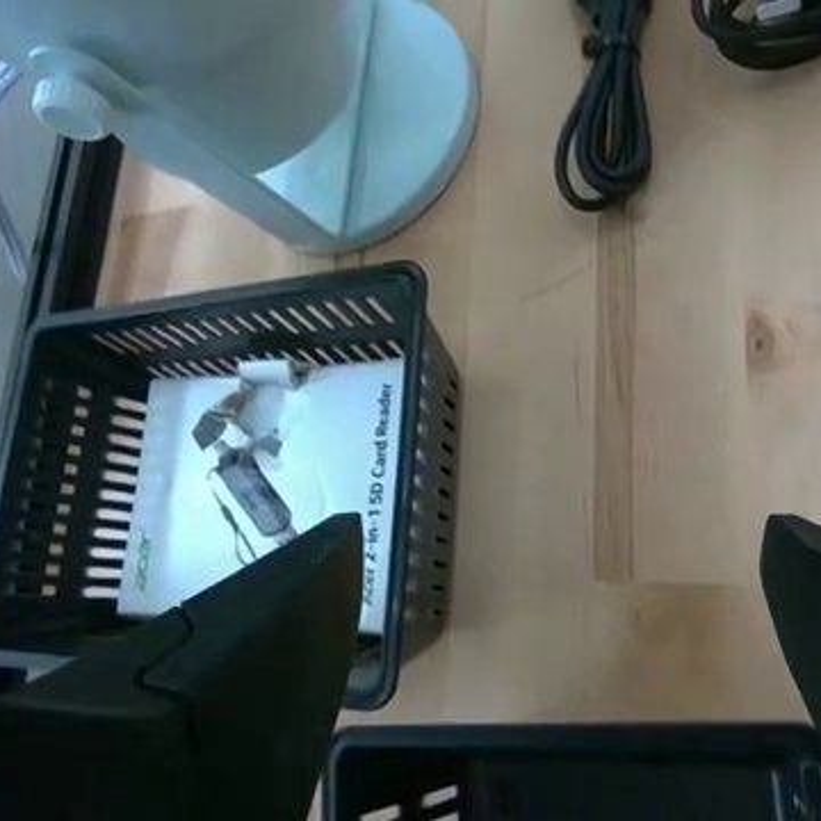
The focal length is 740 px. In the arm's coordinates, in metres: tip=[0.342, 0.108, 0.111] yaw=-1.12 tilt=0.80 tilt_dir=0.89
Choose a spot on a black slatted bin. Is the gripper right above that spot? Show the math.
Black slatted bin: pixel (347, 315)
Where the gripper would land: (692, 611)
Offset right in the image ~ -0.084 m
Offset up in the image ~ 0.083 m
Image right, in the arm's axes = (cos(yaw), sin(yaw)) = (cos(-1.12), sin(-1.12)) = (0.436, -0.900)
Image up, in the arm's axes = (-sin(yaw), cos(yaw)) = (0.900, 0.436)
Move = offset right * image right + offset up * image up = -0.084 * (0.436, -0.900) + 0.083 * (0.900, 0.436) = (0.038, 0.112) m
Goal = tip + move = (0.342, 0.108) + (0.038, 0.112) = (0.380, 0.220) m
Distance to move = sqrt(0.038**2 + 0.112**2) = 0.118 m
Lined up (within 0.02 m)? 0.118 >= 0.02, so no
